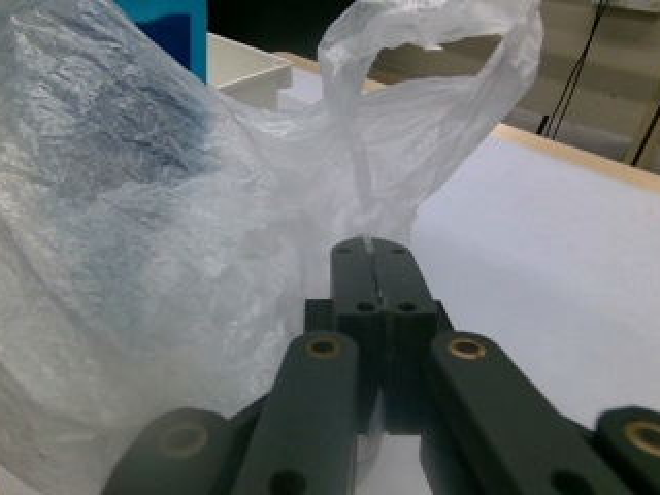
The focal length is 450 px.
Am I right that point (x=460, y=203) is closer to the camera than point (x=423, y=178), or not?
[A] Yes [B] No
[B]
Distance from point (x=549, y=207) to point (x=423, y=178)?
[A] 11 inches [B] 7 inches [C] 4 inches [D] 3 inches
[A]
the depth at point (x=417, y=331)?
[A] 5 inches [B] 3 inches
[B]
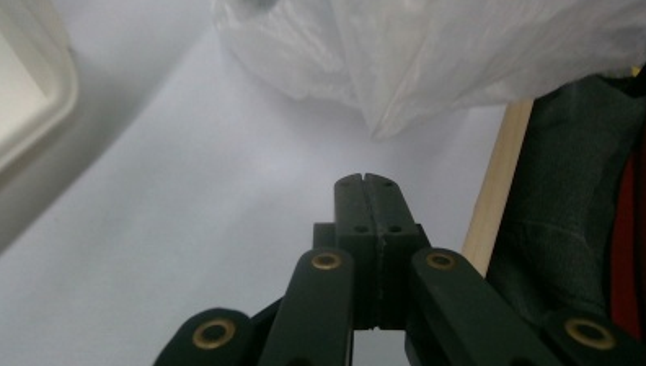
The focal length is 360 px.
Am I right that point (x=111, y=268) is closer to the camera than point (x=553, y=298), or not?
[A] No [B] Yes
[B]
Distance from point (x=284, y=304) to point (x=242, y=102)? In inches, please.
5 inches
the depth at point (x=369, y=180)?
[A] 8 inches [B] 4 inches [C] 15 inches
[B]
